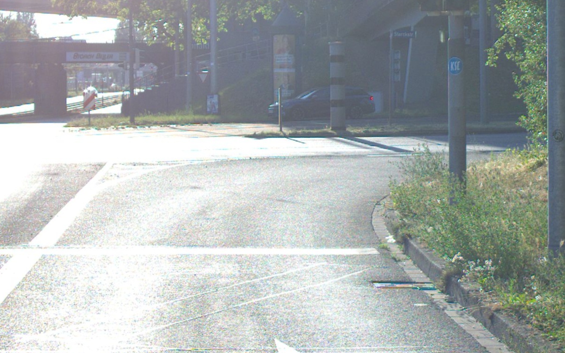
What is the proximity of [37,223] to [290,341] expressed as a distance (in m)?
8.51

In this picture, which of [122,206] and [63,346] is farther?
[122,206]

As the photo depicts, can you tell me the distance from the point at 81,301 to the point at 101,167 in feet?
57.9

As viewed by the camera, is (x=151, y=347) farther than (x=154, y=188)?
No

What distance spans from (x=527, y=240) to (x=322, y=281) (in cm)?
192

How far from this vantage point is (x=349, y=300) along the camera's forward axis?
11754 mm

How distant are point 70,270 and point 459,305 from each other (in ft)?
11.9

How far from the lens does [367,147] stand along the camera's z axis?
36.3 meters

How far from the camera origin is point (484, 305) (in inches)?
431

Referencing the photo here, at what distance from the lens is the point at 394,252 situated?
1511cm

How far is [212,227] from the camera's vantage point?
57.0 ft

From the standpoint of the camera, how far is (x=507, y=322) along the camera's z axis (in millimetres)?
9968

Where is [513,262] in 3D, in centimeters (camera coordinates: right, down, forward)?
(171, 63, 1181)

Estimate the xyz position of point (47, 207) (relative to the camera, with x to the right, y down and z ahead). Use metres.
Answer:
(-2.93, 0.39, 20.05)

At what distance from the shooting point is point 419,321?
34.8 feet

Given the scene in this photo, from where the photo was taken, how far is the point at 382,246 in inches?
614

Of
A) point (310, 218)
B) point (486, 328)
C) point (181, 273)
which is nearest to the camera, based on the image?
point (486, 328)

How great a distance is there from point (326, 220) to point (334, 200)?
301cm

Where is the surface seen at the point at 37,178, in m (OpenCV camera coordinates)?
(-3.97, 0.03, 26.09)

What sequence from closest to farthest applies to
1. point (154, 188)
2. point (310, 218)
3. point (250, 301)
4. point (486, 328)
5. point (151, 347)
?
1. point (151, 347)
2. point (486, 328)
3. point (250, 301)
4. point (310, 218)
5. point (154, 188)

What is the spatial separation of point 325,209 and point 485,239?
804 centimetres

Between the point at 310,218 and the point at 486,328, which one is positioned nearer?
the point at 486,328

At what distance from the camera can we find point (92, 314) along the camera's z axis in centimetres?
1099
